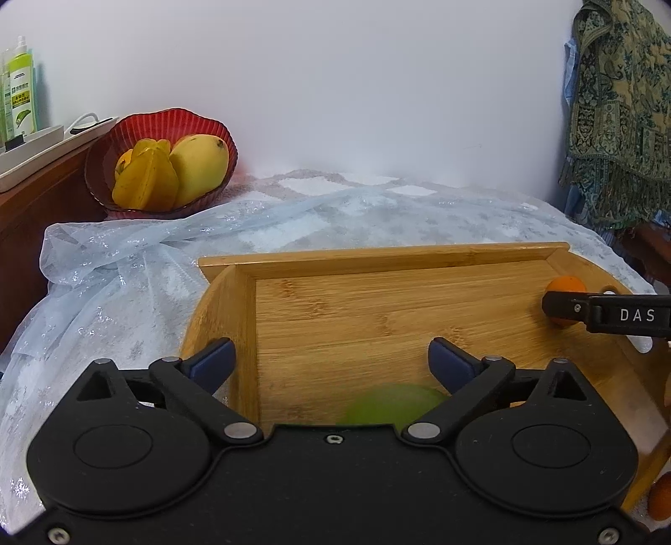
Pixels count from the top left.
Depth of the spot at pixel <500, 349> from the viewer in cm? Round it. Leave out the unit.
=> 19
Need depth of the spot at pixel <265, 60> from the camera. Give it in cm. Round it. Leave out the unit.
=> 42
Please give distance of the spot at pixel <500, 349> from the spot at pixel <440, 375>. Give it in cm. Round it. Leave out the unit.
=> 9
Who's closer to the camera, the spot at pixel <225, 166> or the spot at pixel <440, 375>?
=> spot at pixel <440, 375>
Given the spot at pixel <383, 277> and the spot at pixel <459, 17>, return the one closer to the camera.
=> spot at pixel <383, 277>
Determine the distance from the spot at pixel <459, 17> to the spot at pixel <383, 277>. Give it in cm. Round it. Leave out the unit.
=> 51
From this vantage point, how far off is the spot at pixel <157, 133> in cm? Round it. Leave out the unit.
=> 39
